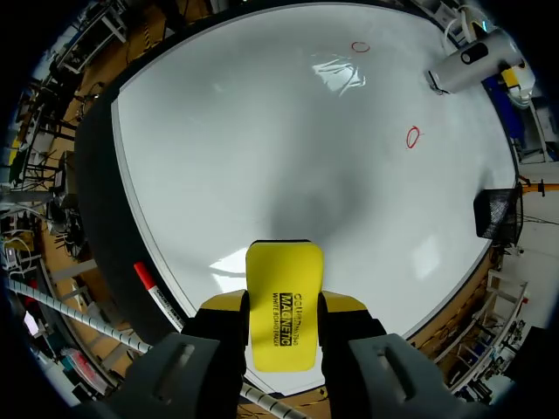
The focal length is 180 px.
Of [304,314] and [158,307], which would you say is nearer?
[304,314]

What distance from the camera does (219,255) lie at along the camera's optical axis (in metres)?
0.178

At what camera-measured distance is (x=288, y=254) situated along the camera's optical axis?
99 millimetres

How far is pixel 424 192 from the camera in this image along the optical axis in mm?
182

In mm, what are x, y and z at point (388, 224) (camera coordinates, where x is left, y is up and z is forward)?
(-116, -12, 182)

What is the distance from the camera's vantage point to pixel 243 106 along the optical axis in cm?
17.2

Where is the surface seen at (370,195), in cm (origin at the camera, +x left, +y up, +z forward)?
(-9.2, 2.0, 18.0)

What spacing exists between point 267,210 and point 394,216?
141 millimetres

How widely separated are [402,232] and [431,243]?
60mm

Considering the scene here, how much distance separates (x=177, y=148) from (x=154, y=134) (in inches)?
1.88

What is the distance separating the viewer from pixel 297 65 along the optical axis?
0.171 meters

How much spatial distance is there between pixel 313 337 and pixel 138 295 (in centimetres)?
23.9

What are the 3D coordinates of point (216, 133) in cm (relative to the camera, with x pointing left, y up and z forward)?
(7.2, 8.4, 17.2)

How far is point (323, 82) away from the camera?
0.567 ft

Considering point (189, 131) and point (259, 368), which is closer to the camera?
point (259, 368)

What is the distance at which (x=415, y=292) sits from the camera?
18.8 centimetres

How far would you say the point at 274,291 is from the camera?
9.9 cm

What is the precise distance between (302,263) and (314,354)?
0.229 ft

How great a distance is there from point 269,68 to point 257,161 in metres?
0.123

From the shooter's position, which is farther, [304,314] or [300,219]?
[300,219]

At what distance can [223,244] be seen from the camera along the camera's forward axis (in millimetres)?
177
